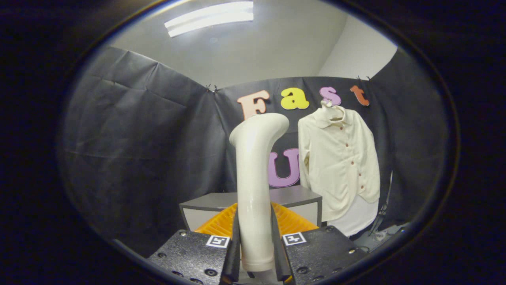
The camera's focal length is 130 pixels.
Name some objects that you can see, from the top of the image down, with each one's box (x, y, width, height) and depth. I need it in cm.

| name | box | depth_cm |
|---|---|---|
| purple letter | [319, 87, 22, 19] | 95.0 |
| yellow letter | [281, 87, 29, 23] | 97.2 |
| orange letter | [237, 90, 33, 30] | 98.5 |
| cream button shirt | [298, 102, 82, 119] | 49.2 |
| purple letter | [268, 148, 32, 40] | 83.1 |

